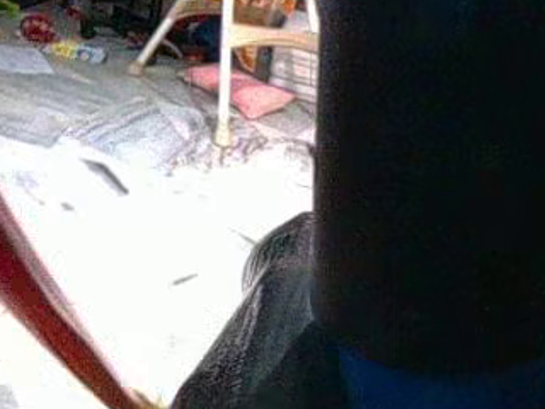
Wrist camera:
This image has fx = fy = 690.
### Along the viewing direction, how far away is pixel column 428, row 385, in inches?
The camera is 2.3 in from pixel column 428, row 385.

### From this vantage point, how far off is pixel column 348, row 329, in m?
About 0.059 m from the camera.

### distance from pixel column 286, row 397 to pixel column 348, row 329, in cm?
Roughly 0.8 cm.

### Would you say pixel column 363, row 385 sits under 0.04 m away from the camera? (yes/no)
no

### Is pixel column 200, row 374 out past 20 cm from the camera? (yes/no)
no

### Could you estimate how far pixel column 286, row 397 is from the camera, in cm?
I'd estimate 5.8 cm.

